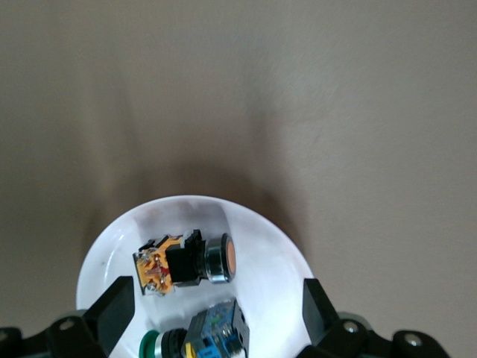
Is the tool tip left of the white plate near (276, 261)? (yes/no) yes
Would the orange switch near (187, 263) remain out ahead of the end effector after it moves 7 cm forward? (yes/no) no
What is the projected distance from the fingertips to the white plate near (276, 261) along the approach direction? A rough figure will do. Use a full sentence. Moving straight along its axis, the tool tip reaches the level of the white plate near (276, 261) after 0.06 m.
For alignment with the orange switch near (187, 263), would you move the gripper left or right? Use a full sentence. In the photo, the orange switch near (187, 263) is found to the left of the gripper.
